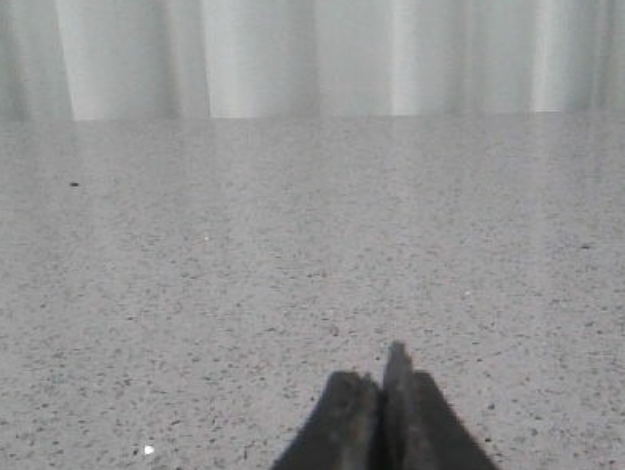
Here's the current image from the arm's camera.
Prompt: The spot at pixel (423, 53) and the spot at pixel (590, 220): distance, in millimetres?
Response: 323 mm

Prompt: In this image, which is closer: the spot at pixel (85, 90) or the spot at pixel (210, 268)?
Response: the spot at pixel (210, 268)

Prompt: Need to know the nearer one: the spot at pixel (590, 220) or the spot at pixel (261, 61).
Response: the spot at pixel (590, 220)

Prompt: Camera-wise, the spot at pixel (423, 53) or the spot at pixel (566, 206), which is closer?
Response: the spot at pixel (566, 206)

Prompt: If I'm looking through this camera, how far away is the spot at pixel (409, 228), in millimetres?
Response: 452 mm

Prompt: How far from the spot at pixel (261, 61) is the spot at pixel (409, 228), in millimetres?
Response: 341 mm

